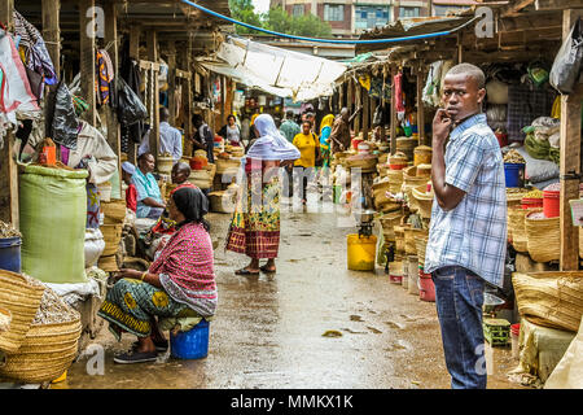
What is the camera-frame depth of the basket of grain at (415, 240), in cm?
850.8
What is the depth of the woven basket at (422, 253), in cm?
786.3
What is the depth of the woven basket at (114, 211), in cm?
751.2
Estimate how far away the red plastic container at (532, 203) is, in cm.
658.2
